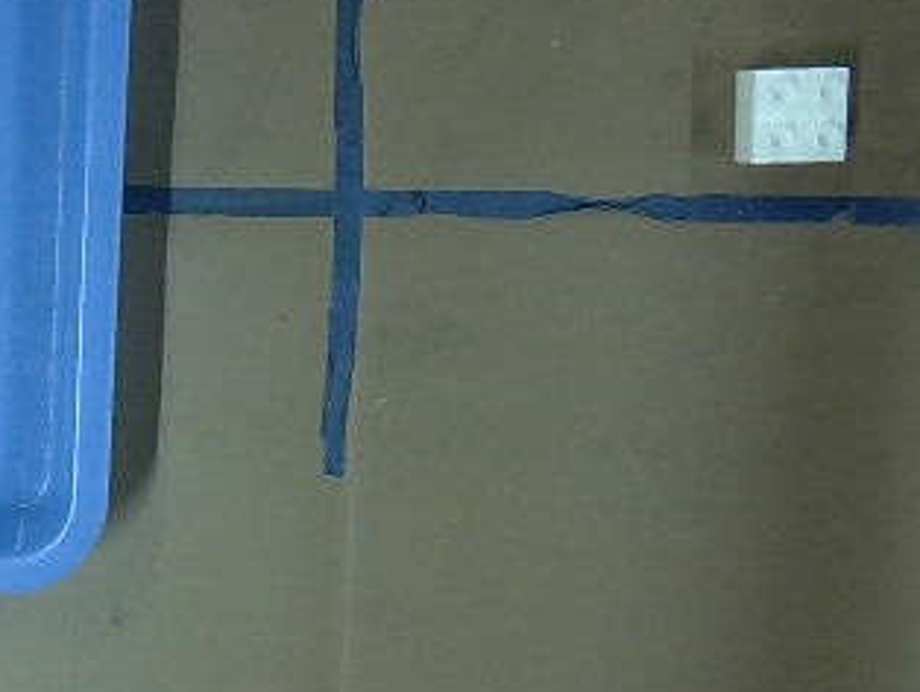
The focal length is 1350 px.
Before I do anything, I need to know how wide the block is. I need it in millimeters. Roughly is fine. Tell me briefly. About 36 millimeters across.
